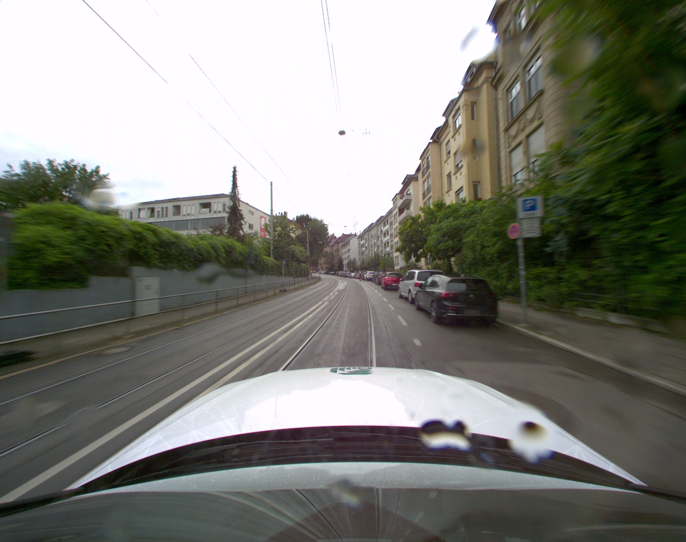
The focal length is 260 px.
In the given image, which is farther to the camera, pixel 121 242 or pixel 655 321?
pixel 121 242

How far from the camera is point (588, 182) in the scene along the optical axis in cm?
480

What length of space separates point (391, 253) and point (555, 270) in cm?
5470

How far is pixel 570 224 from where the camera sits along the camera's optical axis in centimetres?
719

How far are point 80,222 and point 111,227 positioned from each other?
0.76 metres

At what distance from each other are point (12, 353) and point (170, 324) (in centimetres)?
342

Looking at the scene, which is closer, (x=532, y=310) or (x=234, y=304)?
(x=532, y=310)

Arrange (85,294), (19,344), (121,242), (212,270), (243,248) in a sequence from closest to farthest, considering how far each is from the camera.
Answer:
(19,344), (85,294), (121,242), (212,270), (243,248)

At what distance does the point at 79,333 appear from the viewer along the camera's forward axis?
6965 millimetres

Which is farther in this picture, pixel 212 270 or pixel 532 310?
pixel 212 270

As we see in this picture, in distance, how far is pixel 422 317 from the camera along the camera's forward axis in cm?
840

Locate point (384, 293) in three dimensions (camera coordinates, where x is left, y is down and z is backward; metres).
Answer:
(-2.53, 1.65, -17.67)

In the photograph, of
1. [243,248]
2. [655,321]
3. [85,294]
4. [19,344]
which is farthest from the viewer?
[243,248]

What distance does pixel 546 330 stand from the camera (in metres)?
6.12

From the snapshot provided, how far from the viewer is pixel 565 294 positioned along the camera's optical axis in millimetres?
8378

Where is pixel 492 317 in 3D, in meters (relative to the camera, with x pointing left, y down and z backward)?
(-3.94, 1.30, -6.97)

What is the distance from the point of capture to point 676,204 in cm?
530

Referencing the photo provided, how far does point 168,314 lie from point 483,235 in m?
13.0

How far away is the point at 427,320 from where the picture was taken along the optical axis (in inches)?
306

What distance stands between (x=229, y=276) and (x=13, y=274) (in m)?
9.98

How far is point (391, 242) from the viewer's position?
63.3 metres

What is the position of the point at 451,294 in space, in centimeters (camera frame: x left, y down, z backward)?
(-288, 69, -714)

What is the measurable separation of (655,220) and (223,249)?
57.6 feet
